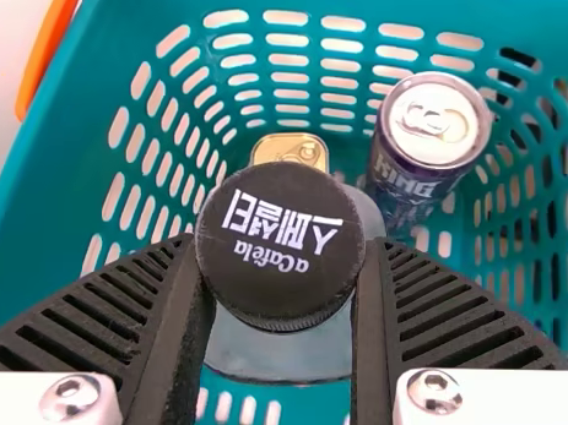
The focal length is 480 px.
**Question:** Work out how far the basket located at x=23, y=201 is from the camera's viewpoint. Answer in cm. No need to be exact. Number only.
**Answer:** 19

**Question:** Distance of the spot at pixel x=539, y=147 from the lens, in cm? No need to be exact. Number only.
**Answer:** 27

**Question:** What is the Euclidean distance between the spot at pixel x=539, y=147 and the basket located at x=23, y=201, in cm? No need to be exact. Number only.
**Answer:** 26

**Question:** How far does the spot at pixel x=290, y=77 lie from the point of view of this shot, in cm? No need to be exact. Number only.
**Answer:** 33

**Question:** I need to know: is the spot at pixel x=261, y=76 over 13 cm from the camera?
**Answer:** Yes

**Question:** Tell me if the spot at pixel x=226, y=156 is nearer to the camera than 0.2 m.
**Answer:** No

